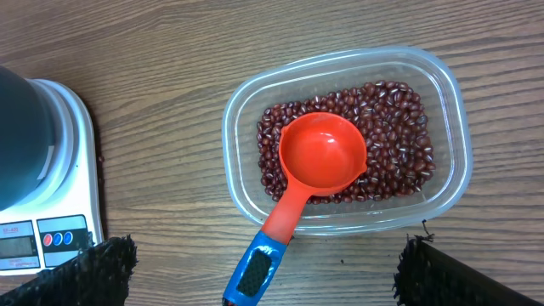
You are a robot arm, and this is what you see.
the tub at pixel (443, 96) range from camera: 17 centimetres.
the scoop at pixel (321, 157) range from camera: 21 centimetres.
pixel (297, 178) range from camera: 20 centimetres.
